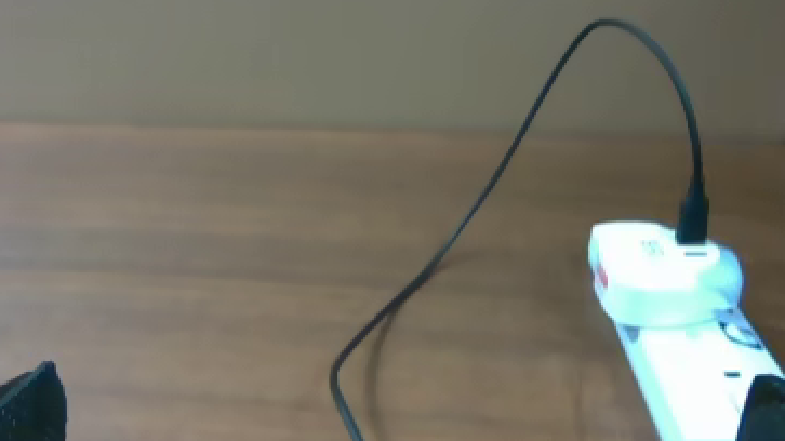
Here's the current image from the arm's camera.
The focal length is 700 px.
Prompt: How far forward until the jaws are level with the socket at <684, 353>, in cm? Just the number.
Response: 19.5

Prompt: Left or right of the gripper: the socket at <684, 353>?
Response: right

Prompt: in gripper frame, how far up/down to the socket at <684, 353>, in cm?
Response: 15.7 down

